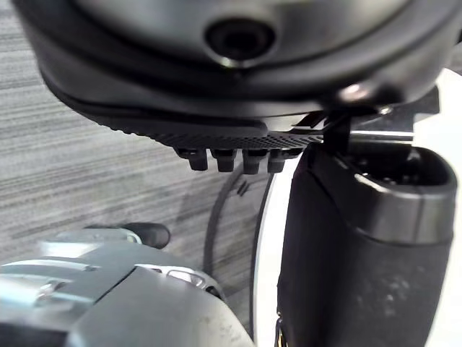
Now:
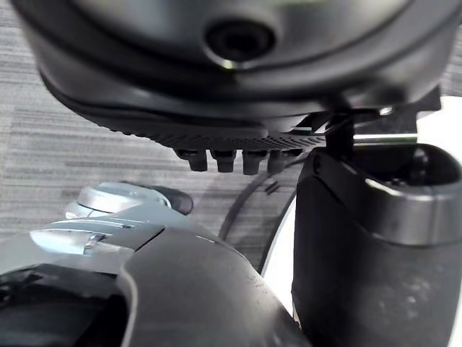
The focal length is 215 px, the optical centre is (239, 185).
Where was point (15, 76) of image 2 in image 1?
out of view
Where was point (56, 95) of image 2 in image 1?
on the gripper
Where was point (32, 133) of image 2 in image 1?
out of view
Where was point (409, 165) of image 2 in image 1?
on the gripper
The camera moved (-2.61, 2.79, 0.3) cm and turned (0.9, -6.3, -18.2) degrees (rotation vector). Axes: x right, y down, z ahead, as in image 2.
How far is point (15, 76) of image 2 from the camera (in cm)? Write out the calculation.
Same point in image 1: out of view, so can't triangulate
Depth: about 50.1 cm
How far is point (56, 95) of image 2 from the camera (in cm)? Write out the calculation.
Same point in image 1: it moves with the camera, so can't triangulate
Depth: about 5.4 cm
